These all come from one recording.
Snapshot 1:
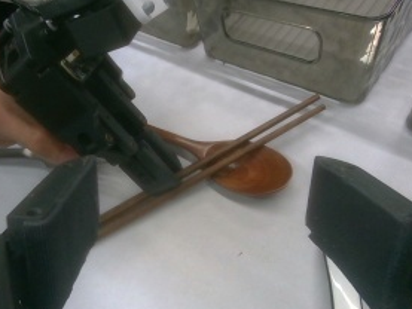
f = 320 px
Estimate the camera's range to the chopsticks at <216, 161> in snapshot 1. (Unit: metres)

around 0.237 meters

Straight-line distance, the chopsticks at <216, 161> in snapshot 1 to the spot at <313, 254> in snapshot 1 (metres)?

around 0.087 meters

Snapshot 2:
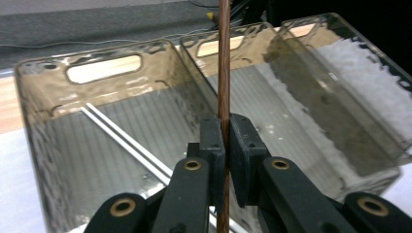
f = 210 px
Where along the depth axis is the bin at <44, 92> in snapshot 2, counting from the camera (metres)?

around 0.231 meters

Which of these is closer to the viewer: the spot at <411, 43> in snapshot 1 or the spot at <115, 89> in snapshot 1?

the spot at <115, 89> in snapshot 1

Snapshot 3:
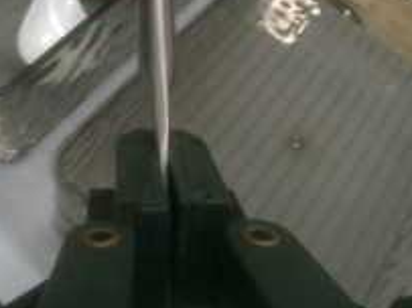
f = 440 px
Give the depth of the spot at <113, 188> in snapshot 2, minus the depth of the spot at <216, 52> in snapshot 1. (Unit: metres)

-0.083 meters

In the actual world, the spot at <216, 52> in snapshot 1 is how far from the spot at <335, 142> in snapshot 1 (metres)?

around 0.135 meters

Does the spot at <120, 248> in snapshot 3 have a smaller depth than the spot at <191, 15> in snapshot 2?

yes

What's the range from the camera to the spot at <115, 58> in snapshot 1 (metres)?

around 0.351 meters

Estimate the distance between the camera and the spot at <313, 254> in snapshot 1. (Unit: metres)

around 0.203 meters

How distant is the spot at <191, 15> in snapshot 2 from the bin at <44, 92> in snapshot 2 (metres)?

around 1.375 meters

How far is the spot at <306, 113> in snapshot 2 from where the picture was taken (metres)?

around 0.317 meters

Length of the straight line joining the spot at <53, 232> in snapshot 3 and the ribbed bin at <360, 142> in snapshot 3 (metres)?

around 0.188 meters

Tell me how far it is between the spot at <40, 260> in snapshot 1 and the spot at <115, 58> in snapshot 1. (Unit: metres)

around 0.323 meters

